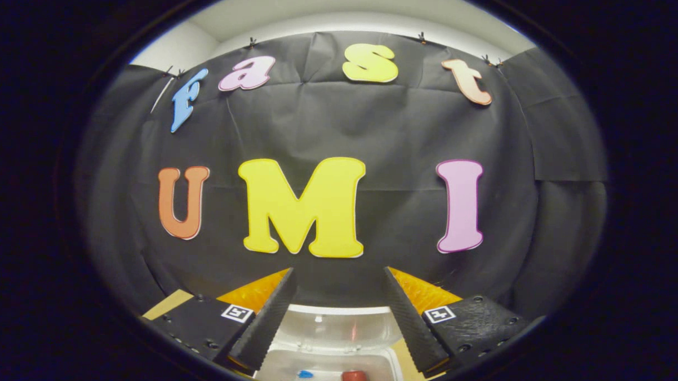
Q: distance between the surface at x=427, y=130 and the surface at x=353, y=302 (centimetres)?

63.7

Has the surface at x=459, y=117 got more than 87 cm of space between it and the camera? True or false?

False

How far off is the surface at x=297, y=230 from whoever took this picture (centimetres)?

45.9

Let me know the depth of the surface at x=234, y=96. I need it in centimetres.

46.8

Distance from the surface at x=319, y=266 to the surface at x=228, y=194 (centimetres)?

36.5

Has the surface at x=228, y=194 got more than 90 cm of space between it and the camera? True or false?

False

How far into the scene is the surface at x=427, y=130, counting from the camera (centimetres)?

44.9

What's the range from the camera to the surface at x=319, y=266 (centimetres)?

45.9

